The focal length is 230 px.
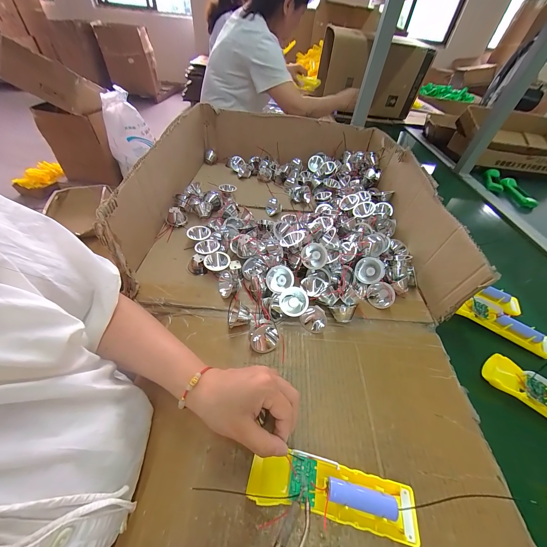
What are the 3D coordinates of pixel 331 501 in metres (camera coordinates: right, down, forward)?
(0.055, 0.214, 0.218)

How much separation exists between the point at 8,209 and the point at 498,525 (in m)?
0.526

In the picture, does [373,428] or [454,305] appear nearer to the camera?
[373,428]

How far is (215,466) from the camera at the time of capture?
0.247 m

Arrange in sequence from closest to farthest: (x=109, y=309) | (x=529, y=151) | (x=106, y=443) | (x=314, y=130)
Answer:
(x=106, y=443)
(x=109, y=309)
(x=314, y=130)
(x=529, y=151)

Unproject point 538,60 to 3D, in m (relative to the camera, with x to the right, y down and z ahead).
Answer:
(0.635, -0.511, 0.559)

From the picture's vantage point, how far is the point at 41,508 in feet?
0.469

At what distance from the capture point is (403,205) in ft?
1.546

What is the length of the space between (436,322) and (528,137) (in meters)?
0.807

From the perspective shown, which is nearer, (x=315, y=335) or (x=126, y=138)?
(x=315, y=335)

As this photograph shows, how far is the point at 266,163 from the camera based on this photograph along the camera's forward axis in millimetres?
665

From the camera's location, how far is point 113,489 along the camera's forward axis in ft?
0.635

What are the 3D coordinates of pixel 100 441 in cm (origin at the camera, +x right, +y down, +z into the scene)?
(-14.1, 13.7, 19.0)

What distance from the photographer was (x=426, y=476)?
248 millimetres

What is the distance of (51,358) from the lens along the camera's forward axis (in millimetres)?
164

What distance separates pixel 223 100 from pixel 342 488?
3.295 feet

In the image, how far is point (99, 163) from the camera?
1.150m

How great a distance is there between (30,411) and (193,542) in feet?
0.606

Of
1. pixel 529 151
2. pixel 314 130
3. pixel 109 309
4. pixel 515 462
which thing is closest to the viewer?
pixel 109 309

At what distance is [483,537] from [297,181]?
62.0cm

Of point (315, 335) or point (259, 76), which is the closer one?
point (315, 335)

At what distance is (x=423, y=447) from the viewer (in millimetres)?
265

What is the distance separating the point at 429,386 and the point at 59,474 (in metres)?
0.384
